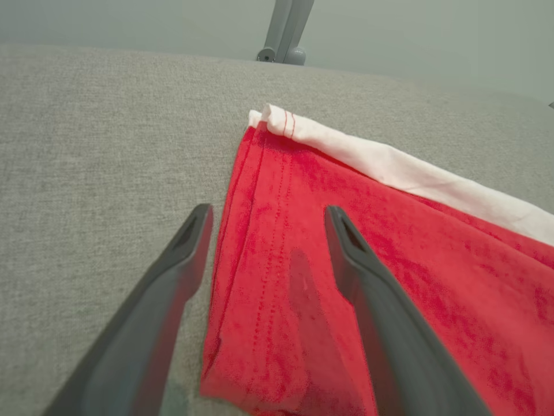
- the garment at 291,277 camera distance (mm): 123
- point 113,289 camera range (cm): 10.6
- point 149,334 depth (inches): 2.4
